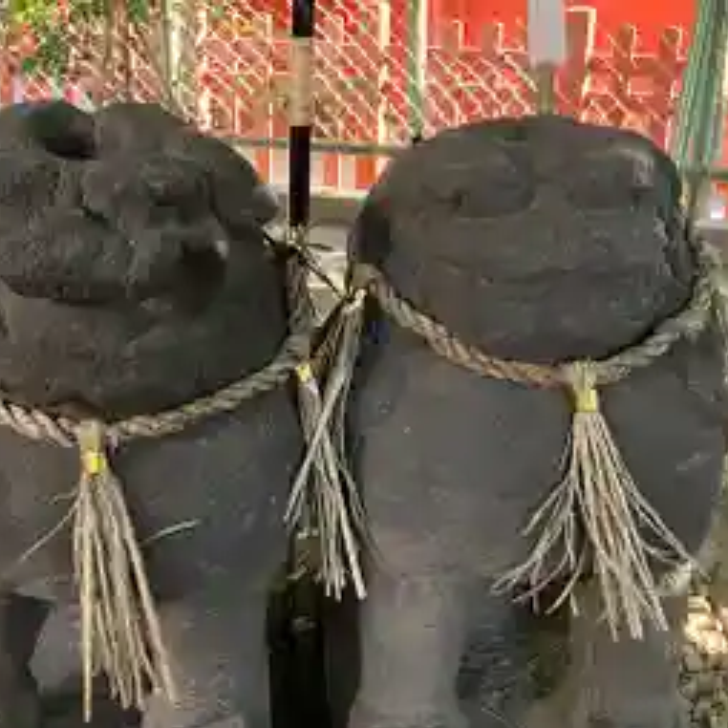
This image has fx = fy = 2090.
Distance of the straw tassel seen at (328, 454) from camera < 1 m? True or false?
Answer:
false
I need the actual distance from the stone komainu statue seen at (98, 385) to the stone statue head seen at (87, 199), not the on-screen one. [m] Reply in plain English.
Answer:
Close to 0.16 m.
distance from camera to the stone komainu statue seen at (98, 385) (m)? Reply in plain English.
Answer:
Its depth is about 1.77 m.
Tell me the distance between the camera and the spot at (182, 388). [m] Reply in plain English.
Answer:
I'd estimate 1.81 m.
